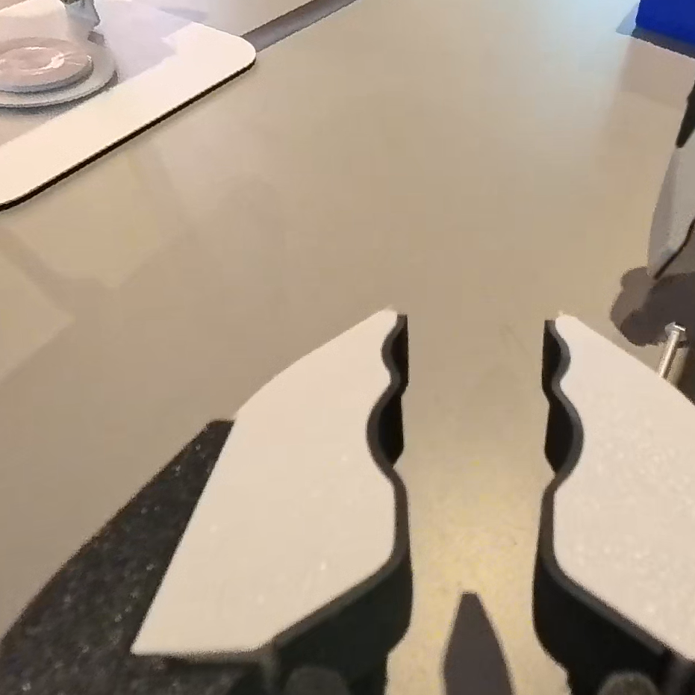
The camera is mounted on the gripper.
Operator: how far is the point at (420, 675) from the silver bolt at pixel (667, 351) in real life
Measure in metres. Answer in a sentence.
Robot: The estimated distance from the point at (420, 675) to the silver bolt at pixel (667, 351) is 0.170 meters.
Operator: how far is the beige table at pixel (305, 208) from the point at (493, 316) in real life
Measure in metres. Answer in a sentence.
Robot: The estimated distance from the beige table at pixel (305, 208) to the point at (493, 316) is 0.120 meters.
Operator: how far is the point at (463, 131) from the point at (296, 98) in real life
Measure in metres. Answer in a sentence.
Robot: The estimated distance from the point at (463, 131) to the point at (296, 98) is 0.109 meters.
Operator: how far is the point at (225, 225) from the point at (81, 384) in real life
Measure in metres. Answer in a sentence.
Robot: The estimated distance from the point at (225, 225) to the point at (81, 384) is 0.106 meters.
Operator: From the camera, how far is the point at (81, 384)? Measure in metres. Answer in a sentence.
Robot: The picture puts the point at (81, 384) at a depth of 0.264 meters.
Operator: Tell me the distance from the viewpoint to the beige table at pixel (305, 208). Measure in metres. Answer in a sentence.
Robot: The range from the camera to the beige table at pixel (305, 208) is 0.333 meters.
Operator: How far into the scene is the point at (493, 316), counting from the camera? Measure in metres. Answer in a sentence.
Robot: The point at (493, 316) lies at roughly 0.276 meters from the camera.
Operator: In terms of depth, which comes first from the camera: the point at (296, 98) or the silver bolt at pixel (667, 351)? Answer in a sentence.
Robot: Of the point at (296, 98) and the silver bolt at pixel (667, 351), the camera is closer to the silver bolt at pixel (667, 351).
